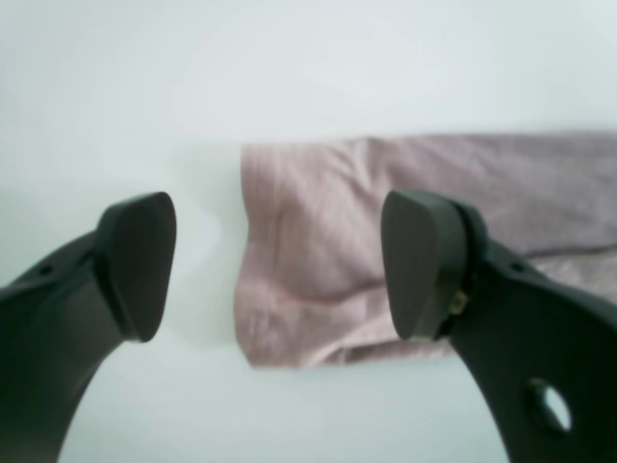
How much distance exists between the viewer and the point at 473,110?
19.9cm

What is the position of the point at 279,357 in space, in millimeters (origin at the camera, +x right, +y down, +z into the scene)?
(-17, 74, 203)

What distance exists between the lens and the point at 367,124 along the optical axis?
0.20 metres

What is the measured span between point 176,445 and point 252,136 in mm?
191

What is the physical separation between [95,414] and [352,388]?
0.16 m

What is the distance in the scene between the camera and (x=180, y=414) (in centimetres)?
20.6

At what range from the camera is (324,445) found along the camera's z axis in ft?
0.68

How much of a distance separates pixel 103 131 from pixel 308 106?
120 mm

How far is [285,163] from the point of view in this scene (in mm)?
198

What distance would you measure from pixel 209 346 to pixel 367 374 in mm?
94

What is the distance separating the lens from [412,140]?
20.0 centimetres

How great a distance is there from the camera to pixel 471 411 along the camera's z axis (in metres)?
0.20

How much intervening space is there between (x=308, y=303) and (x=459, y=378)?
9.7 cm

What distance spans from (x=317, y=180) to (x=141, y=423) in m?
0.18

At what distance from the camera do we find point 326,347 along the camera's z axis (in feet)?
0.66

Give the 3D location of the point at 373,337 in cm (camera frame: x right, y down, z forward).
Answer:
(3.7, 6.1, 20.1)

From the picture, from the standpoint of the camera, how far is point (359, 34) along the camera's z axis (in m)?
0.20

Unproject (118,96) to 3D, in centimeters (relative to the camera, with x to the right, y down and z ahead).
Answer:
(-11.0, -7.8, 19.7)
